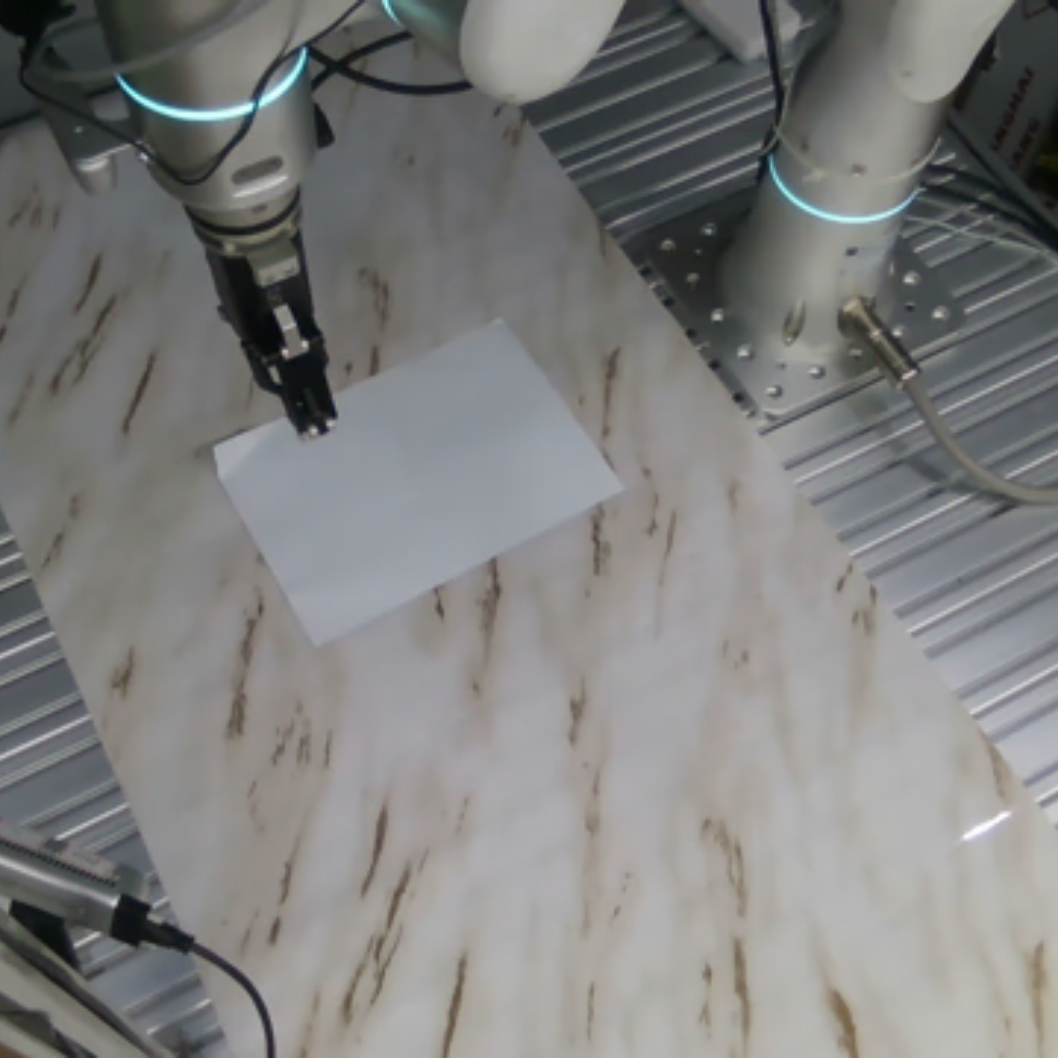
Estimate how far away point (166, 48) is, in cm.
64.7
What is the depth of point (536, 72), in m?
0.65
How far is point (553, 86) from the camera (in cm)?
67.0
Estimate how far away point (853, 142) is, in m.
1.02
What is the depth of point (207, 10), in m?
0.63
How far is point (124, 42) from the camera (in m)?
0.65
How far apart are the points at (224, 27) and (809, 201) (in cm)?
58.3
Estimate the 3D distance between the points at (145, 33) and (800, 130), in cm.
57.0
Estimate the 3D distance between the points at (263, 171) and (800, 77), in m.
0.48
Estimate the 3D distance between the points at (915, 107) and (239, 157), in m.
0.53
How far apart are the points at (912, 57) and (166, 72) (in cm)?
52.9
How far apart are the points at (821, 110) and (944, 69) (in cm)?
9.3
